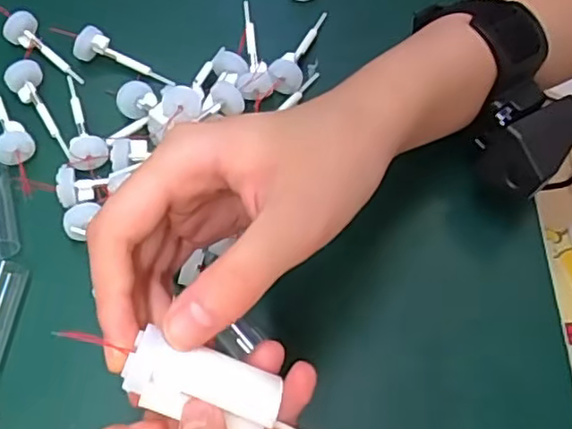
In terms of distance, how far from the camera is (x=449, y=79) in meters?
0.272

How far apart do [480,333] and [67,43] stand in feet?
0.908

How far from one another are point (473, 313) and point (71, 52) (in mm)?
265

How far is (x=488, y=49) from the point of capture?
289mm

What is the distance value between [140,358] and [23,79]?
22.4cm

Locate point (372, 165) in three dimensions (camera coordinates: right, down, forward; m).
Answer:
(0.032, -0.019, 0.236)

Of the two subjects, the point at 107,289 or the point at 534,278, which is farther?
the point at 534,278

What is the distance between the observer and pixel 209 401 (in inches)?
7.70

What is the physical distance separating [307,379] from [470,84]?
15.7 centimetres

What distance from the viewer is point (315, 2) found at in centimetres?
39.5

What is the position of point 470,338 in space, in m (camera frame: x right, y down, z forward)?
(0.084, 0.055, 0.305)

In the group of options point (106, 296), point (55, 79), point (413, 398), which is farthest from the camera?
point (55, 79)

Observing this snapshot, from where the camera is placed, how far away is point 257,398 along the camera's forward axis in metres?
0.201

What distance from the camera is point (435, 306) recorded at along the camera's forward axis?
30.7cm

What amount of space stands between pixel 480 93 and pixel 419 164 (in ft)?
0.148

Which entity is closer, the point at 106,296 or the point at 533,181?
the point at 106,296

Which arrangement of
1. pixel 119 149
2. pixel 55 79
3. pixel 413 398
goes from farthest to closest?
1. pixel 55 79
2. pixel 119 149
3. pixel 413 398

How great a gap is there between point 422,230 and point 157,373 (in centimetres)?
16.2

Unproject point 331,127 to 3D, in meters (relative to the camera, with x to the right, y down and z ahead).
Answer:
(0.017, -0.033, 0.231)

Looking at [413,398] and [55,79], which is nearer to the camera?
[413,398]

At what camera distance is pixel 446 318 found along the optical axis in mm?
306

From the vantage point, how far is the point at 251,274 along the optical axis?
0.642 ft

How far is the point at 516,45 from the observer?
29.5 centimetres
